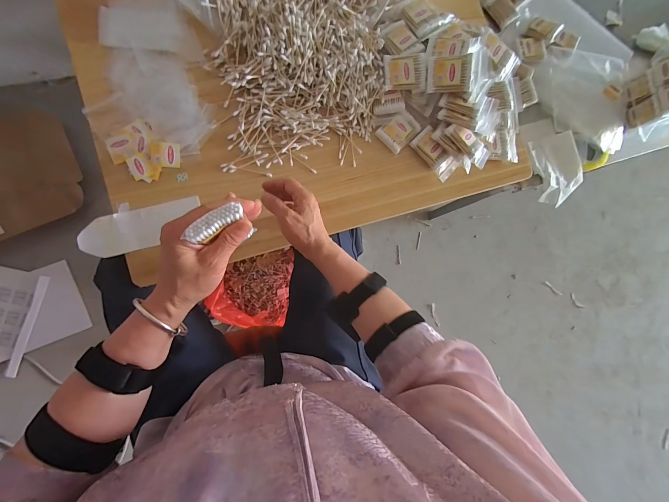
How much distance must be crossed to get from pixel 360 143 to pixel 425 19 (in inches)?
9.94

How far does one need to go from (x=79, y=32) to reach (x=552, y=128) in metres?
0.93

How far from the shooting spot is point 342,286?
1.259ft

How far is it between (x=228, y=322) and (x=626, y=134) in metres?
1.08

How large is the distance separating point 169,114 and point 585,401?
5.066 feet

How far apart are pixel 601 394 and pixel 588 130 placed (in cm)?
100.6

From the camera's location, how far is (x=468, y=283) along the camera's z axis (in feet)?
3.65

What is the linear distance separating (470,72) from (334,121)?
0.24 metres

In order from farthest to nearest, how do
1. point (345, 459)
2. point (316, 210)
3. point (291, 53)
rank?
1. point (291, 53)
2. point (316, 210)
3. point (345, 459)

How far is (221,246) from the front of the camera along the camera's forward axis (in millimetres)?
296

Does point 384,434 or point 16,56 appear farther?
point 16,56

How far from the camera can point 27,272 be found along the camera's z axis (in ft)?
2.85

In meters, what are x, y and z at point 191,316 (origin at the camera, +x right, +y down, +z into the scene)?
(-0.242, 0.110, 0.505)

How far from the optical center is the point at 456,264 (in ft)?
3.67

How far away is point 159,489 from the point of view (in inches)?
7.22

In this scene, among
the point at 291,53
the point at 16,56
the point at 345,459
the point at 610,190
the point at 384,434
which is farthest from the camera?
the point at 610,190

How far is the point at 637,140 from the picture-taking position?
2.303 ft

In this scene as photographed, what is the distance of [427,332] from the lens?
0.34 metres

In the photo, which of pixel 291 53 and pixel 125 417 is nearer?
pixel 125 417

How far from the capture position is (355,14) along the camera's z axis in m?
0.53

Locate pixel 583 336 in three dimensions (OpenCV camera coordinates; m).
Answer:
(0.938, 0.322, 1.137)

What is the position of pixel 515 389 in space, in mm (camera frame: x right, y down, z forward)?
(640, 492, 1065)

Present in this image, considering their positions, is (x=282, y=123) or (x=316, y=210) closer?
(x=316, y=210)
